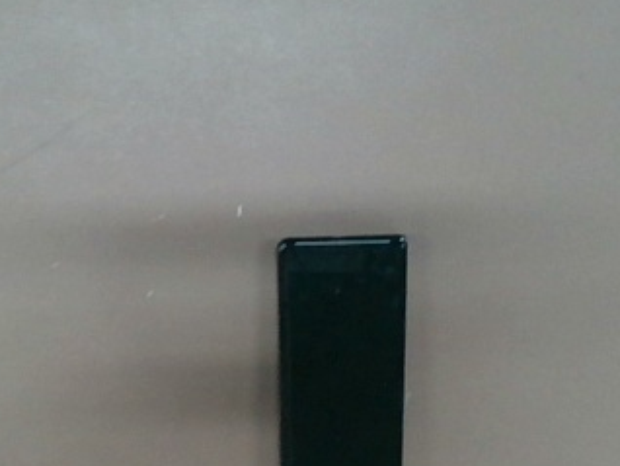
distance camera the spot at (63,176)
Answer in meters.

~0.404 meters

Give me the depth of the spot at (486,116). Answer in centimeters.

~42.6 centimeters

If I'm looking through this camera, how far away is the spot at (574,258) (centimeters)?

~44.3 centimeters

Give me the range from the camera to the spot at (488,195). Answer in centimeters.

~43.2 centimeters

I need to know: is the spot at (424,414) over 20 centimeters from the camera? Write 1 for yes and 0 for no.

1

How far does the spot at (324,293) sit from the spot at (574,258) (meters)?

~0.143 meters

